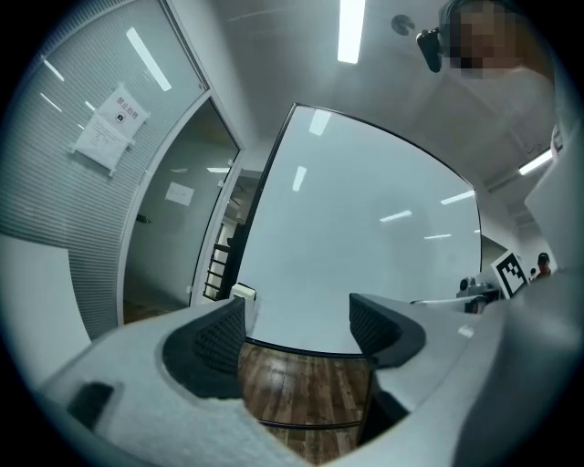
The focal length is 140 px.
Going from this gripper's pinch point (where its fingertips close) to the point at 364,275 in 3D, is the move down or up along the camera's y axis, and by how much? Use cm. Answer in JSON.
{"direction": "down", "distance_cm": 7.2}

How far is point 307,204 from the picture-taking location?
38.9cm

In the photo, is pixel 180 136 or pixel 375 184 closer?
pixel 375 184

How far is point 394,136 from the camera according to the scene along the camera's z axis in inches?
17.74

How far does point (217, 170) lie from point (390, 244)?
1.77m

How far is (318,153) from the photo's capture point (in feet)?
1.37

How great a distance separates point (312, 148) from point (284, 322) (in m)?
0.55

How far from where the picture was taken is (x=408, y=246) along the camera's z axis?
14.74 inches

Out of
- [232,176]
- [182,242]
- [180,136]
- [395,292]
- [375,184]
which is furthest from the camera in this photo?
[232,176]

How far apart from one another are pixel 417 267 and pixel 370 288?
200 millimetres

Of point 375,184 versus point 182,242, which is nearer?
point 375,184

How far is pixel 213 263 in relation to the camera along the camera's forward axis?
6.374ft

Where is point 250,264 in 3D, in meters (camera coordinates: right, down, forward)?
(-0.116, 0.088, 0.356)

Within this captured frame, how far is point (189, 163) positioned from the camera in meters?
1.03

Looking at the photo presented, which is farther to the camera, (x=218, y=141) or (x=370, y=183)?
(x=218, y=141)

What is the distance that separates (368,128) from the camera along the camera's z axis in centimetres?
45.0

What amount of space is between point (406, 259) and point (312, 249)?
0.32 m

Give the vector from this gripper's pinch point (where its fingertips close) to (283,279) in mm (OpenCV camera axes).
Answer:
(-35, 73, 245)

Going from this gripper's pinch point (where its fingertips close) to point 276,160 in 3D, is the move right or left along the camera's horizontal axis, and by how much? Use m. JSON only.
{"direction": "left", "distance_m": 0.061}

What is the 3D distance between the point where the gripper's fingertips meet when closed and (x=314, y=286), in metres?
0.27

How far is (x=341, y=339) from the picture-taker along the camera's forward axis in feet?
1.08

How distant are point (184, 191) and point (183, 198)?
2.79 inches

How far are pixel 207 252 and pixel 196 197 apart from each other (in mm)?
657

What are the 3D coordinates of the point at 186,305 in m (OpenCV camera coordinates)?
(-1.349, 0.920, 1.360)

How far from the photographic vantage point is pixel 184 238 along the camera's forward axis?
1.23 m

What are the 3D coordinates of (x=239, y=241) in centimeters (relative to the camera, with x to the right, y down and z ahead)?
(-14.6, 2.4, 35.8)

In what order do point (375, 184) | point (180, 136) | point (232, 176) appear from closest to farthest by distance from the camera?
point (375, 184) < point (180, 136) < point (232, 176)
